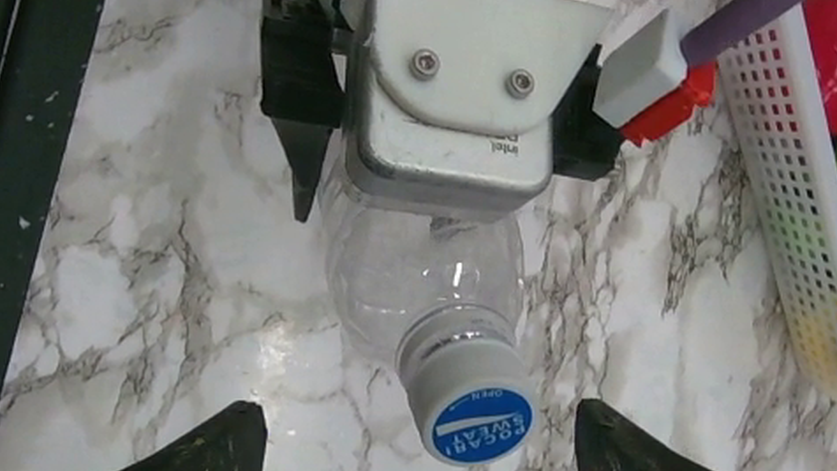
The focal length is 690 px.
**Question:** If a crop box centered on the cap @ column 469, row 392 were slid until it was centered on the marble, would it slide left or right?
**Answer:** left

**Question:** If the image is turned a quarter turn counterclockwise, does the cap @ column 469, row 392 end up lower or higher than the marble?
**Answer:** higher

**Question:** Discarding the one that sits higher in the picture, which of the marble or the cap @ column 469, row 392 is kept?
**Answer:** the cap

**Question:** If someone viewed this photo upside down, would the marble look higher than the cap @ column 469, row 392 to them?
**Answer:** no

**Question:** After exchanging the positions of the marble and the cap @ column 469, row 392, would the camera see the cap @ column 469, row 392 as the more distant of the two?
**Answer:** yes

